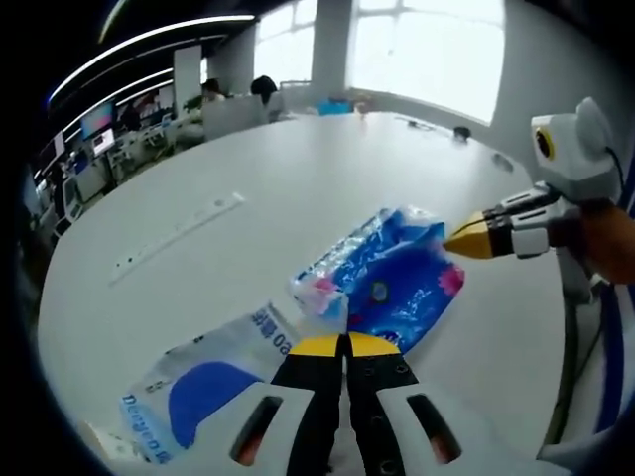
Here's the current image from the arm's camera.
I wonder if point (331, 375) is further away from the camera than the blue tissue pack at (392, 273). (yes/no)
No

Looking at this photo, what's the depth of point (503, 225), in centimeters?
12.8 cm, roughly.

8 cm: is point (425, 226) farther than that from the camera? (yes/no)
Yes

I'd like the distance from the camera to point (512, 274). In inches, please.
Around 9.8 in.

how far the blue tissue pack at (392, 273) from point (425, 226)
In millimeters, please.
About 59 mm apart.

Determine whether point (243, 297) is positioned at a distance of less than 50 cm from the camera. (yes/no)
Yes

